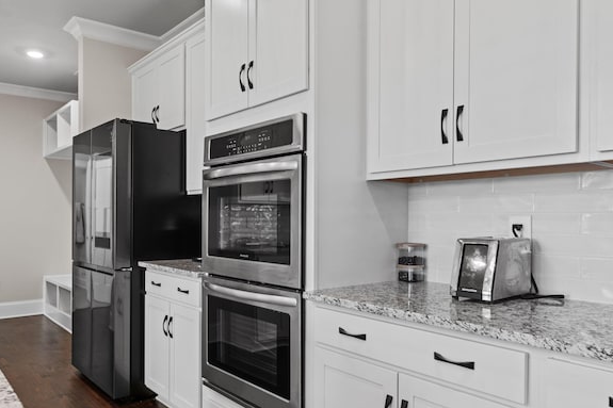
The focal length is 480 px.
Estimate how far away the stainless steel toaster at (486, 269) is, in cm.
174.8
